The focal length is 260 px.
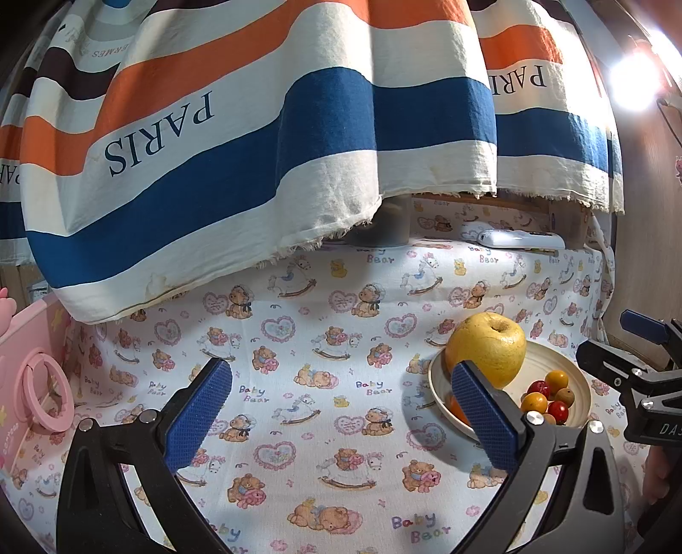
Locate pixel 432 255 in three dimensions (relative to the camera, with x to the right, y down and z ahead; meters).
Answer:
(0.098, -0.031, 0.266)

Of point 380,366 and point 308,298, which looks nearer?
point 308,298

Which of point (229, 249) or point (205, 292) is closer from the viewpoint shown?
point (229, 249)

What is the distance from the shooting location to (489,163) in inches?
7.27

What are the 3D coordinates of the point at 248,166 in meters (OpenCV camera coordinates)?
(-0.073, -0.094, 0.184)

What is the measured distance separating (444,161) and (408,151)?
0.035m

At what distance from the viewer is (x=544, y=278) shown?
0.284m

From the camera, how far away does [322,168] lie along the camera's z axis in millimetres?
147

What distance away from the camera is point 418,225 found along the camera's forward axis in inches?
14.33

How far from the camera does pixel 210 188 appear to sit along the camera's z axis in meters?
0.185

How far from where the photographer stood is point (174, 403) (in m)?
0.066

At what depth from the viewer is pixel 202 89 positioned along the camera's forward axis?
0.169m

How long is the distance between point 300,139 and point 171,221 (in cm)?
13.0

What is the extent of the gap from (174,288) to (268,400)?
0.149m

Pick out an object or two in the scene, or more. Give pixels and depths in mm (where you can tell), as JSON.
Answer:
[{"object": "yellow apple", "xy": [486, 347], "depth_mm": 213}, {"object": "orange", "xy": [457, 407]}, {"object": "plate", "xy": [554, 367]}]

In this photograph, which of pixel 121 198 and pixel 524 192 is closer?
pixel 121 198

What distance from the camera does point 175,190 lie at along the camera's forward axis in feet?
0.599

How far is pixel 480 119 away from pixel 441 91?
0.043 m
